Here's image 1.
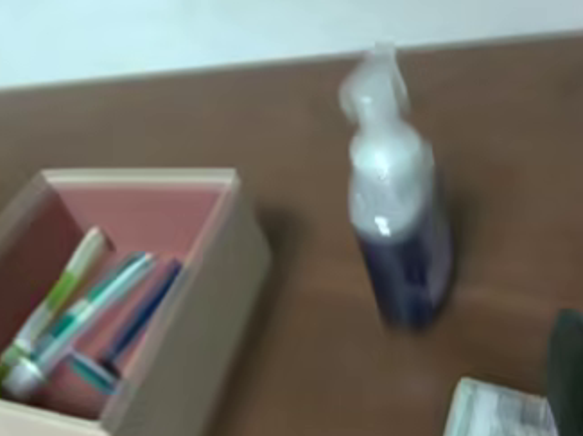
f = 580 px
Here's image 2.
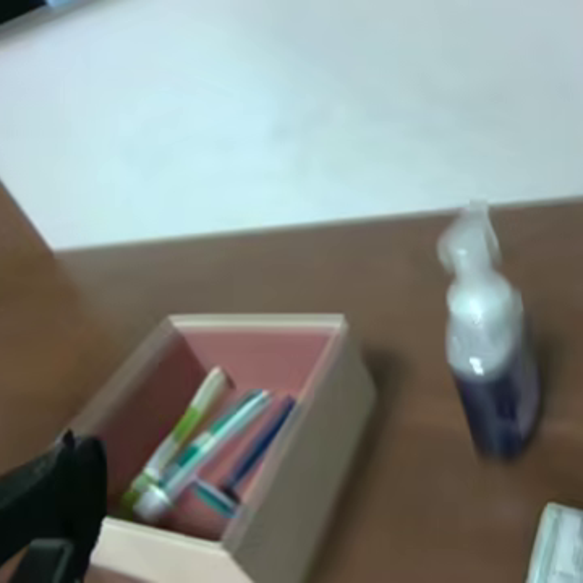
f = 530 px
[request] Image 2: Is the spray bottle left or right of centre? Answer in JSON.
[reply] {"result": "right"}
